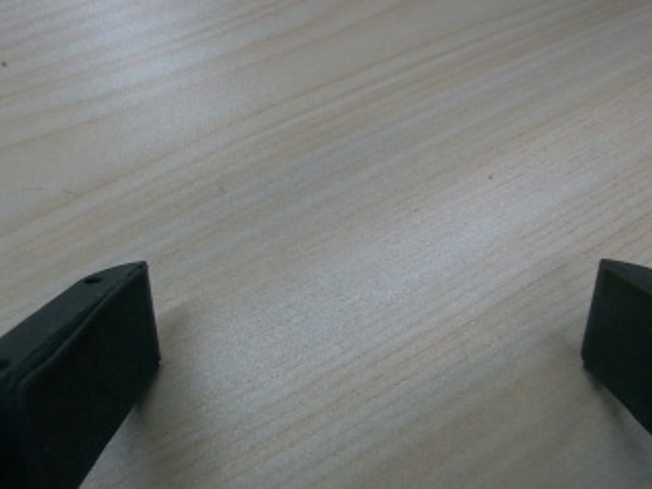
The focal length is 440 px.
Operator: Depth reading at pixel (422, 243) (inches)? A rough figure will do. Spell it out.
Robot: Five inches
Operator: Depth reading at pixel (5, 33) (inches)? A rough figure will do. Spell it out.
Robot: Seven inches
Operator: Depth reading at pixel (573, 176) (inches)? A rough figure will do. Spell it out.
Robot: Six inches
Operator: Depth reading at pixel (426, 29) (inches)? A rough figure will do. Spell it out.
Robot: Seven inches
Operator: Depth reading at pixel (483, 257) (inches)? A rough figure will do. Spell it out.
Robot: Five inches
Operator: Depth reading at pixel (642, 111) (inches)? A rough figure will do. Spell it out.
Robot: Six inches
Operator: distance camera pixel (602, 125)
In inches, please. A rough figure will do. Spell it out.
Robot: Six inches
